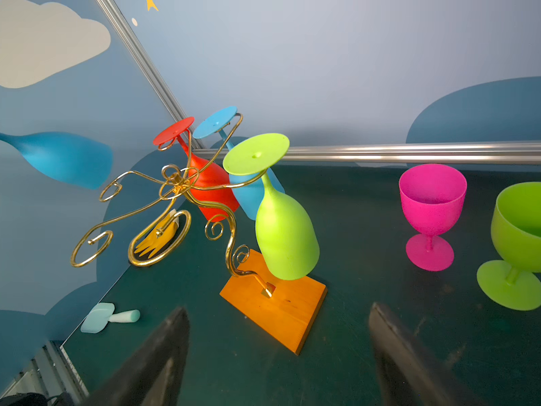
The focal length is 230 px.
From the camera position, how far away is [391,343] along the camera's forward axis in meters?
0.080

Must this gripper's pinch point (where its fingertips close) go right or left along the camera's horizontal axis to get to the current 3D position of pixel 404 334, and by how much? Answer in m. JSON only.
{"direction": "right", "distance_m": 0.043}

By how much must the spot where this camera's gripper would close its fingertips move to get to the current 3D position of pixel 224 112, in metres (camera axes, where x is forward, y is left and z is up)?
(0.242, 0.071, 0.174)

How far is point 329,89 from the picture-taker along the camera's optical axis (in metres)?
0.536

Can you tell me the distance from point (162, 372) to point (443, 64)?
0.563 metres

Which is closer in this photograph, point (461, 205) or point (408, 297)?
point (461, 205)

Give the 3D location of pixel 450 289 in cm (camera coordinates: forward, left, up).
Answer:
(38.2, -29.8, -13.3)

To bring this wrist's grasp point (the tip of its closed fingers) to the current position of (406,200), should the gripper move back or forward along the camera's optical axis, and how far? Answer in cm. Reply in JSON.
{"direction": "forward", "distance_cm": 24.0}

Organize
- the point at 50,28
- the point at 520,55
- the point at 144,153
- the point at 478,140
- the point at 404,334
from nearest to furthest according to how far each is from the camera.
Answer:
the point at 404,334 → the point at 520,55 → the point at 478,140 → the point at 50,28 → the point at 144,153

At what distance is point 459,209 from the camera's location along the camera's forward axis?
0.316 m

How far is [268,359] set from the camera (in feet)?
1.396

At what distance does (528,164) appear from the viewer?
0.427 metres

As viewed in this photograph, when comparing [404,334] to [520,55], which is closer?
[404,334]

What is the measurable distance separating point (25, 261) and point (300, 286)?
0.730m

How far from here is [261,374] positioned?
414mm

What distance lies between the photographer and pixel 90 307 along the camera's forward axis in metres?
0.767

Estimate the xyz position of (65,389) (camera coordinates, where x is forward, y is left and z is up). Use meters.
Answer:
(0.559, 0.464, -0.392)

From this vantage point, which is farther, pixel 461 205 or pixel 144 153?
pixel 144 153

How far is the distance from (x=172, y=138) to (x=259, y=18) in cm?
36.1

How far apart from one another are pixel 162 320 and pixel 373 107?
0.691 m

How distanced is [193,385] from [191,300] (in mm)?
167

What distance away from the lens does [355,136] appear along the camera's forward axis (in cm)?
59.2

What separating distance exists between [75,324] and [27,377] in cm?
13.1

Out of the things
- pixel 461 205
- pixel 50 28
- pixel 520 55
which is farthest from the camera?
pixel 50 28

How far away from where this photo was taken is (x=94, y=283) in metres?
0.765

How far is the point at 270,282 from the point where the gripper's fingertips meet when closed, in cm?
41.9

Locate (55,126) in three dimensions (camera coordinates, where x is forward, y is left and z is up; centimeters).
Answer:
(63.3, 59.7, 20.1)
